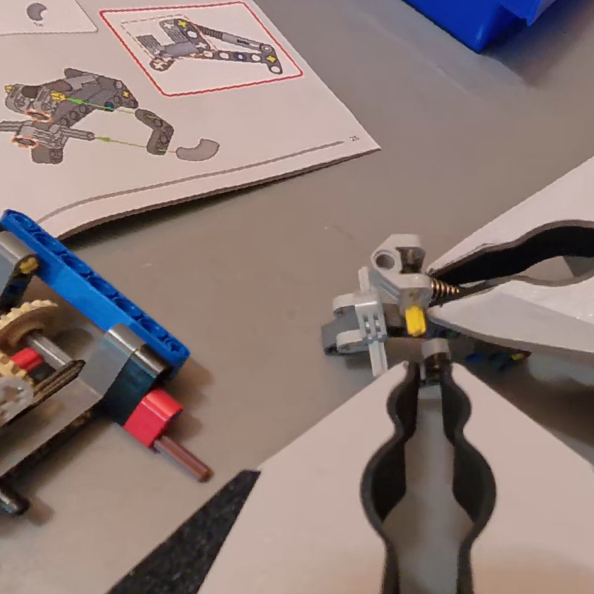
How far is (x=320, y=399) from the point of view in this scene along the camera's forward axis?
16.9 cm

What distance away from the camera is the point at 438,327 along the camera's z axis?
160 mm

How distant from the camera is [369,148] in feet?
0.77

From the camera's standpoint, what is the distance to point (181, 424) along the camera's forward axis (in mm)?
160

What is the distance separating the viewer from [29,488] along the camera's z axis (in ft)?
0.48

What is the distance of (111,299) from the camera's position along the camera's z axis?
160 millimetres
